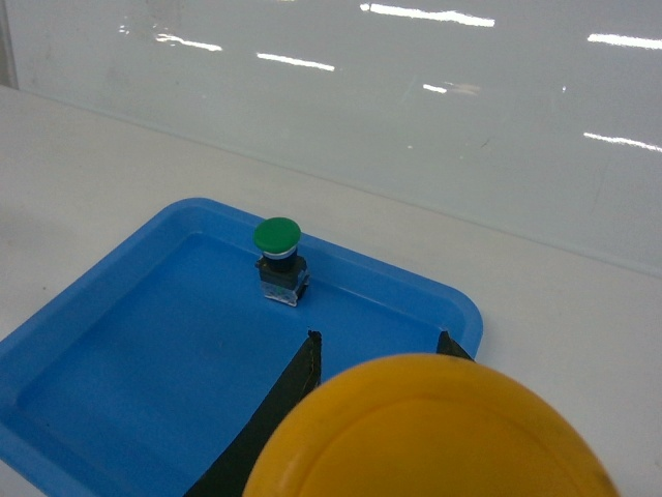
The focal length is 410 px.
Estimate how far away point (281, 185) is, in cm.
50.2
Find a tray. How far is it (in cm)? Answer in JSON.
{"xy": [139, 373], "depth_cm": 32.8}
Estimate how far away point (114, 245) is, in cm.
43.2
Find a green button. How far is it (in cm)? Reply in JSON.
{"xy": [276, 235], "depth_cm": 32.3}
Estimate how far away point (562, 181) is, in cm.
40.8
